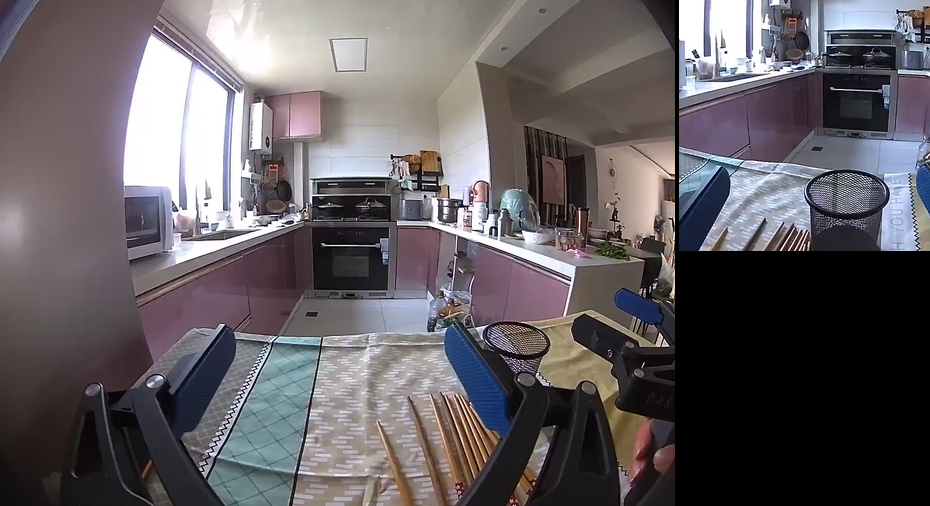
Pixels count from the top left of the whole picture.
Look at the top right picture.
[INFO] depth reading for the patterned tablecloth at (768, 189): 0.39 metres
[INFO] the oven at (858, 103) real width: 0.76 metres
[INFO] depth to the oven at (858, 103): 2.55 metres
